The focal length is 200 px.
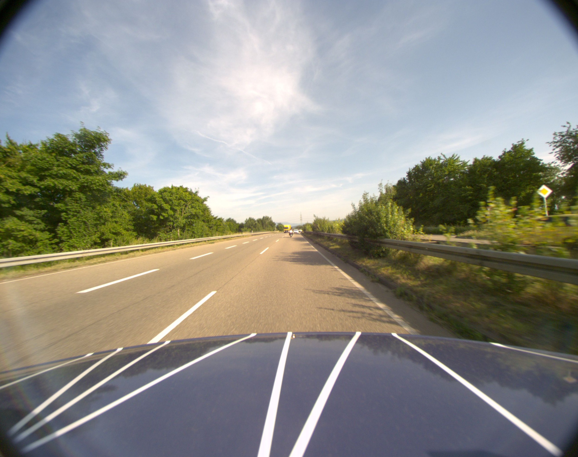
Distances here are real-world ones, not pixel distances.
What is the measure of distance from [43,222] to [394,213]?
1898 centimetres

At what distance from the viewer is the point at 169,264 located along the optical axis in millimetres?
10531

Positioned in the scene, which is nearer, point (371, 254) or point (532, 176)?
point (371, 254)

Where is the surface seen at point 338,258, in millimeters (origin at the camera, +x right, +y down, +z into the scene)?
(2466, 1405, 10358)

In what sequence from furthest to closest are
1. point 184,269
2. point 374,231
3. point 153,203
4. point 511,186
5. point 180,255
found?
1. point 511,186
2. point 153,203
3. point 180,255
4. point 184,269
5. point 374,231

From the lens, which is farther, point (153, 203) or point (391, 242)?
point (153, 203)

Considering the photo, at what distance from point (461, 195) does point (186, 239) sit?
35.0 metres

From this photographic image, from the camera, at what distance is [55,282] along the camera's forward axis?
7375mm

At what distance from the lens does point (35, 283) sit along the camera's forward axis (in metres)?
7.15

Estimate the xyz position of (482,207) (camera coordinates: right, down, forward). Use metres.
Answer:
(24.79, -3.02, 26.23)

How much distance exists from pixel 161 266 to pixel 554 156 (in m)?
41.4

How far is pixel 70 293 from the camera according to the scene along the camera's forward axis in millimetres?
5887

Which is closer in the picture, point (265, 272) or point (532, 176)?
point (265, 272)

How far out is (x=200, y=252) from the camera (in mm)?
15989

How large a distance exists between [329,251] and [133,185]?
102 feet

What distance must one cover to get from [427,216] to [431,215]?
54cm

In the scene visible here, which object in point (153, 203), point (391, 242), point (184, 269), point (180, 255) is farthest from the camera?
point (153, 203)

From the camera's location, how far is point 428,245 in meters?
5.90

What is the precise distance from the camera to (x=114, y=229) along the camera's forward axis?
16534 mm

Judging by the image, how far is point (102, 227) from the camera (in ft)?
58.9

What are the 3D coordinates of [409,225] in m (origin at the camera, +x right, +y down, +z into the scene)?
(4.28, -0.19, 7.27)

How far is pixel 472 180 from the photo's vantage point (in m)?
27.4

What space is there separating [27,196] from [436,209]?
44.3 m
